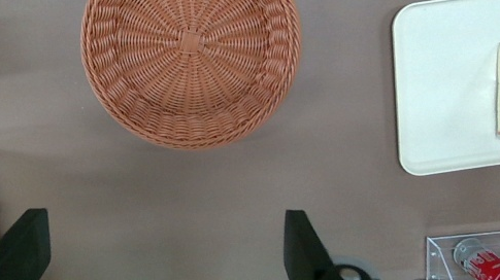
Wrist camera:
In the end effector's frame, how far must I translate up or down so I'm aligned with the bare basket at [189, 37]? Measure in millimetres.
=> up: 55mm
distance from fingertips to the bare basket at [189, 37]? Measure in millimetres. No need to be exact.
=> 426mm
